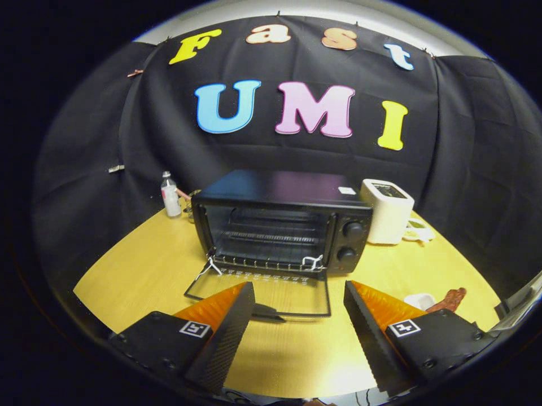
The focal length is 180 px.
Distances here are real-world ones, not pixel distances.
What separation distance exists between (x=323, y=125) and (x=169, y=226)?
0.801m

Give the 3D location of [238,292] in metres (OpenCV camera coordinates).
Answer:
(-0.027, 0.075, 0.121)

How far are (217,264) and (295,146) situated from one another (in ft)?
2.211

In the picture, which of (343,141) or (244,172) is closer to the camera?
(244,172)

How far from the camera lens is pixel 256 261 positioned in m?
0.357

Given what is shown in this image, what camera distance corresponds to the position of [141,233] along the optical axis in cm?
55.0

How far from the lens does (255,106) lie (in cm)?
75.2

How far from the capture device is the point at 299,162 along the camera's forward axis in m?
0.848

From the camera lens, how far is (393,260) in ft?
1.208

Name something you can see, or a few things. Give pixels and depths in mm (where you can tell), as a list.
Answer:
- black toaster oven (282, 223): 473 mm
- small white dish (420, 300): 204 mm
- small clear bottle (170, 194)
- yellow wooden table (146, 270): 370 mm
- white toaster (387, 211): 418 mm

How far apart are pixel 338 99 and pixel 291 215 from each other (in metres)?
0.684

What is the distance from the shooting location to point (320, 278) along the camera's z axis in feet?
1.130

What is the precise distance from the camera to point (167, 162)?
2.737 ft

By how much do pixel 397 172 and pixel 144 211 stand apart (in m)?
1.483

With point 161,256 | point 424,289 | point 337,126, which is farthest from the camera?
point 337,126

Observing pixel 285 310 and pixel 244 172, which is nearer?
pixel 285 310

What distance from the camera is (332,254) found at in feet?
1.084

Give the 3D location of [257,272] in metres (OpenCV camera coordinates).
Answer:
(-0.034, 0.172, 0.375)
